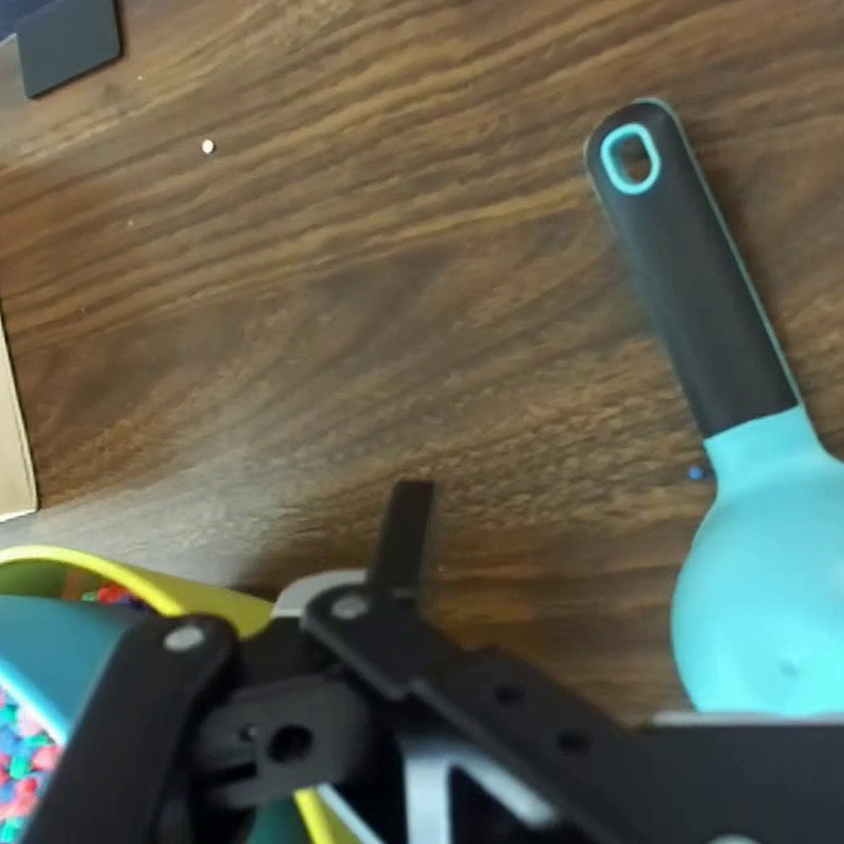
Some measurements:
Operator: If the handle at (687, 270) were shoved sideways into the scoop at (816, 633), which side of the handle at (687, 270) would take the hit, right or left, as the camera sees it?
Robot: right
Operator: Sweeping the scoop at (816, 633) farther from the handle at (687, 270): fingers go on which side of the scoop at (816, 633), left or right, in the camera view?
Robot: left
